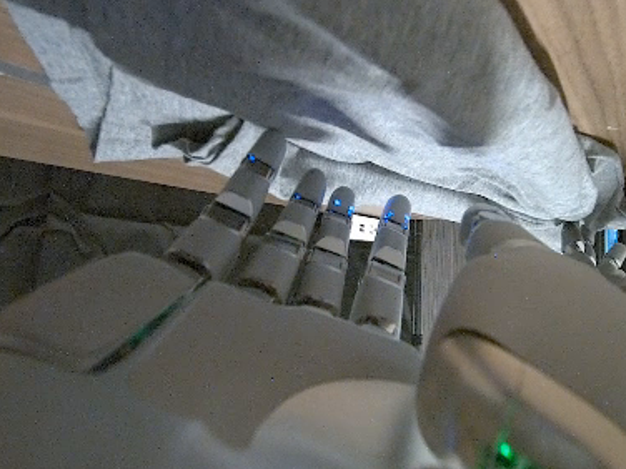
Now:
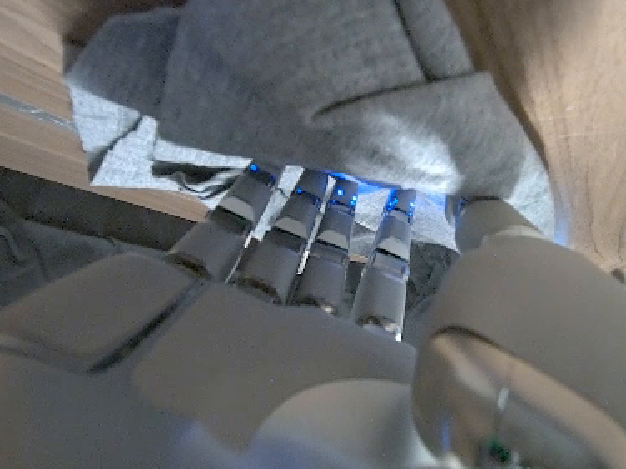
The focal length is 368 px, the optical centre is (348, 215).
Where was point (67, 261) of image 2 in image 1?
[128, 249]
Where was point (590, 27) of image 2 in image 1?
out of view
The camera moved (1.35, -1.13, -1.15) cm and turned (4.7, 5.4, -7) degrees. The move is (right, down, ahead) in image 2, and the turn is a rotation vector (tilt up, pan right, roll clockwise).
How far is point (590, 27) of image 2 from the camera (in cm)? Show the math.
Same point in image 1: out of view, so can't triangulate
Estimated depth ≈ 8.2 cm
